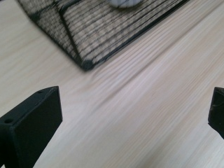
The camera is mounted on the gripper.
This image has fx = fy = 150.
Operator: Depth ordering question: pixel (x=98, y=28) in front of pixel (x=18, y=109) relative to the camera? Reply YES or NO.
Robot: NO
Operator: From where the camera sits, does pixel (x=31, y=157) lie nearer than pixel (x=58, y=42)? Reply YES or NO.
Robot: YES
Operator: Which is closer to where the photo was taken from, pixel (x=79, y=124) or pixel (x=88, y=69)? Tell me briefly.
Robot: Pixel (x=79, y=124), by the look of it.
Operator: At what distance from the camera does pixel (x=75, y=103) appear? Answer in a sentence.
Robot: It's about 20 centimeters away.
